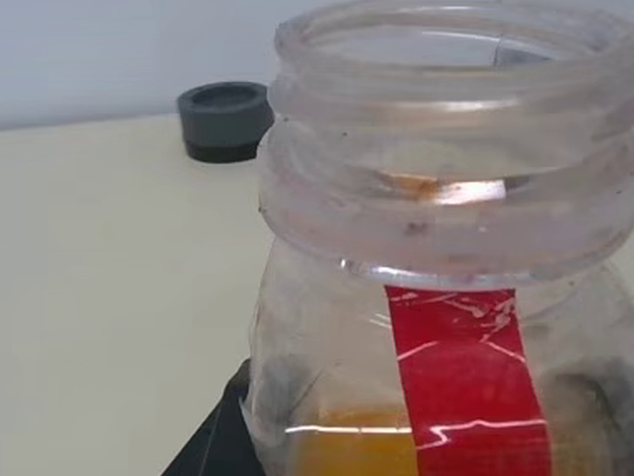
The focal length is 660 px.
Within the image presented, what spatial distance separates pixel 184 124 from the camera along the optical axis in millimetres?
470

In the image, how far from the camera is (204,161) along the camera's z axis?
18.52 inches

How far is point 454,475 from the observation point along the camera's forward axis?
0.186ft

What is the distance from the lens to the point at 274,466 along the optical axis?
0.07 meters

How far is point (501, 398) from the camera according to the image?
0.201ft

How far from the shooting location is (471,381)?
6.4 cm

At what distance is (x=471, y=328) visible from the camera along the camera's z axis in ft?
0.22

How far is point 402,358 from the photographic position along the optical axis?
0.07 m

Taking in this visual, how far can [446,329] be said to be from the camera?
68 millimetres
